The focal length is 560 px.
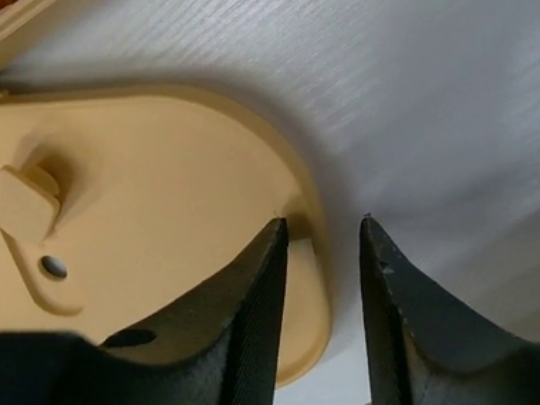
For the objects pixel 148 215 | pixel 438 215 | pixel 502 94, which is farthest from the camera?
pixel 148 215

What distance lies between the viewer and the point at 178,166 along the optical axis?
0.501ft

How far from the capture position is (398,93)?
13.0 centimetres

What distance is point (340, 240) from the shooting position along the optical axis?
0.516 ft

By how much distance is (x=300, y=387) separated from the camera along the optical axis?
19.3cm

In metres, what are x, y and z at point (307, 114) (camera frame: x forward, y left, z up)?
(0.140, -0.010, 0.022)

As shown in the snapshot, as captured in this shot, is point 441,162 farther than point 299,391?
No

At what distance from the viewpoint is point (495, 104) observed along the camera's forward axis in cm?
12.5

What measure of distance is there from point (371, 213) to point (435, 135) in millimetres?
29

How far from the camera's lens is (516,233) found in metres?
0.141

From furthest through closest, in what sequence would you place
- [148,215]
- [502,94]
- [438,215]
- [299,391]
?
[299,391], [148,215], [438,215], [502,94]

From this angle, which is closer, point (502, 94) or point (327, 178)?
point (502, 94)

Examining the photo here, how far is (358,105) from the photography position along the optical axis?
0.442 feet

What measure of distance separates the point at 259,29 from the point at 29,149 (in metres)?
0.076

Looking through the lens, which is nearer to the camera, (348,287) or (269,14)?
(269,14)

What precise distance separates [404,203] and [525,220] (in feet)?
0.103

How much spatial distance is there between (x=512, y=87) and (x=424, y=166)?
0.029 metres

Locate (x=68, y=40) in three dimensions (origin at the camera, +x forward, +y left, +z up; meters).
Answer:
(0.148, 0.052, 0.043)

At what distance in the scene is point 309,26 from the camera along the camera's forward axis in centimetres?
12.8

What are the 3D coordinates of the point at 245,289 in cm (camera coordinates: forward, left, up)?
(9.9, 0.4, -1.5)

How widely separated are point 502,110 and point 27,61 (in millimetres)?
125

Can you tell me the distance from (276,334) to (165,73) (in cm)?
7.1

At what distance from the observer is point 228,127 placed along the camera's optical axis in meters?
0.141
